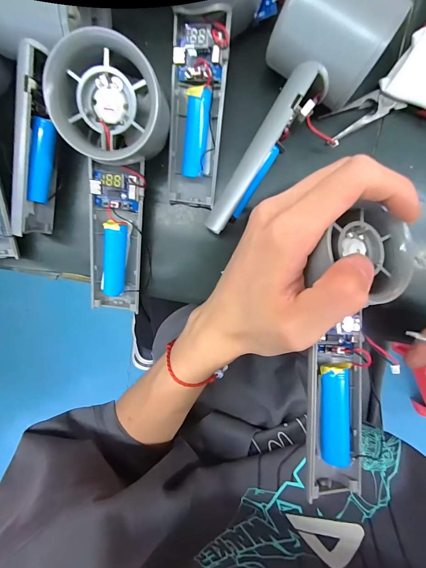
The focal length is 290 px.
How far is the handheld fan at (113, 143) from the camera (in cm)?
18.9
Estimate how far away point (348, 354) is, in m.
0.14
